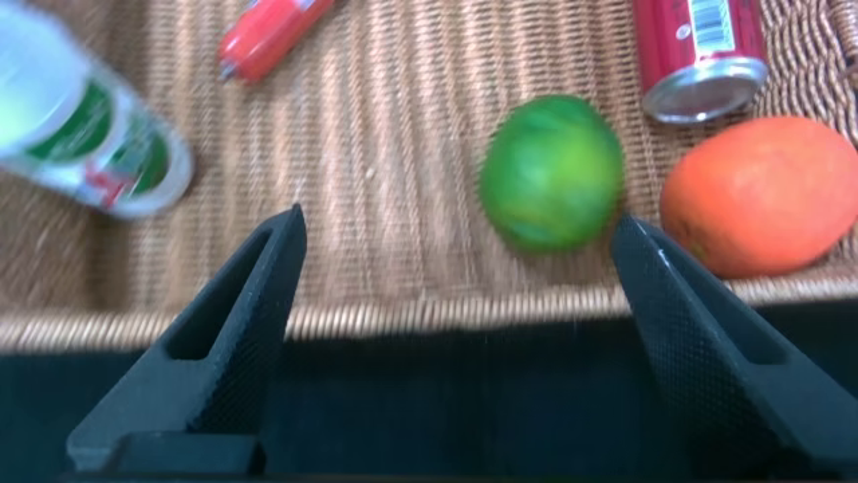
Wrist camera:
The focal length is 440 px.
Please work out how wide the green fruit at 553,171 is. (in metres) 0.069 metres
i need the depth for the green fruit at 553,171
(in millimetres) 192 millimetres
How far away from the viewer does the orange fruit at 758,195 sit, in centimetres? 18.0 centimetres
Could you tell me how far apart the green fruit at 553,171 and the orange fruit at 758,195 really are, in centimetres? 8.4 centimetres
